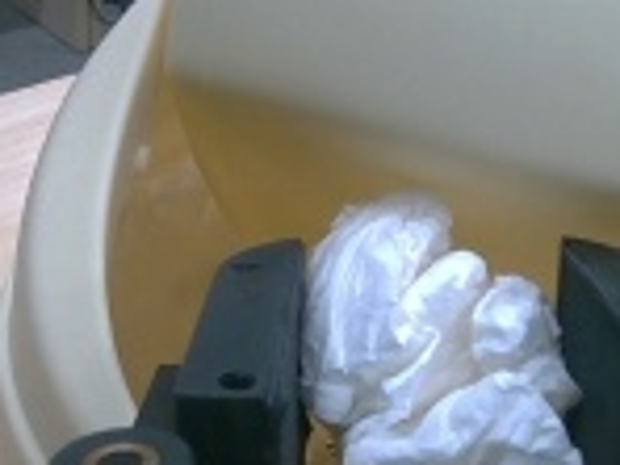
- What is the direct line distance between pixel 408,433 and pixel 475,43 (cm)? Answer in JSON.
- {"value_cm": 4}
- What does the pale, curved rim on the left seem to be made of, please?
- Smooth plastic, it seems
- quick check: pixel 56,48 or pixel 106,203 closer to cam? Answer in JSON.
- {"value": "pixel 106,203"}
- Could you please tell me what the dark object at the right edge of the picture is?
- A black gripper finger
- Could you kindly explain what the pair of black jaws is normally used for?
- They are normally used for grasping and holding objects.
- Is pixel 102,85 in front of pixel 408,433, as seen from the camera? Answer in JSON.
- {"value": false}
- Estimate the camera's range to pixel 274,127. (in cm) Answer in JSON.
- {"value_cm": 10}
